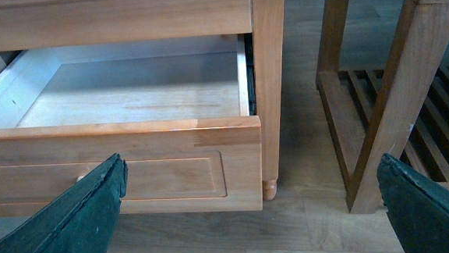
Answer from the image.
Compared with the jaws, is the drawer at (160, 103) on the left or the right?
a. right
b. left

b

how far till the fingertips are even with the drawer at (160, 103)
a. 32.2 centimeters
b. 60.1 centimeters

a

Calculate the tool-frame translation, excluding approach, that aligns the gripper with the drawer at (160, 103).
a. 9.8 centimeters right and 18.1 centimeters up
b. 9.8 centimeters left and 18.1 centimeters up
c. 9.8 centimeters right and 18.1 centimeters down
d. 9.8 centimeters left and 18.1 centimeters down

d

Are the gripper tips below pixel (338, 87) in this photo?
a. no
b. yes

b

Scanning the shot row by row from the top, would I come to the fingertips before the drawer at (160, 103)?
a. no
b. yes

a

